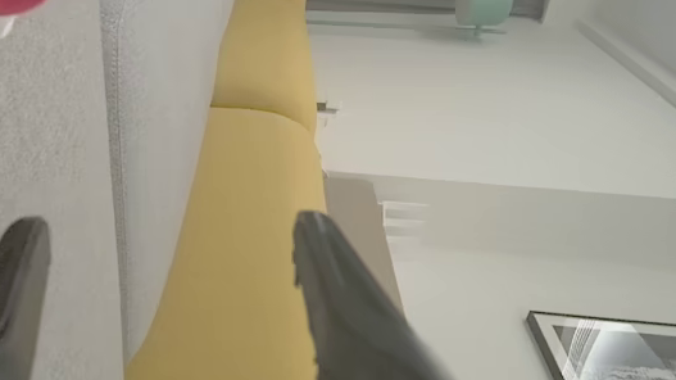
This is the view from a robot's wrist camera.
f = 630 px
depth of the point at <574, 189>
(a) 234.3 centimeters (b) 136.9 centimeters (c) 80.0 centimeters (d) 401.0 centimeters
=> a
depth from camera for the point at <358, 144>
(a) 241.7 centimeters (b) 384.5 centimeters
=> a
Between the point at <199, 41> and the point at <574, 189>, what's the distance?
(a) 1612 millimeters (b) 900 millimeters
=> a
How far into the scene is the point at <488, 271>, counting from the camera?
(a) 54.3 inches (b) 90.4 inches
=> b
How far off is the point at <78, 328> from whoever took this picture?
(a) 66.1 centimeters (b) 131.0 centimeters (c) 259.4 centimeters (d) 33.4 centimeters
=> d
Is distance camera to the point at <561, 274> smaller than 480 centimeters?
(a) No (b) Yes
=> b
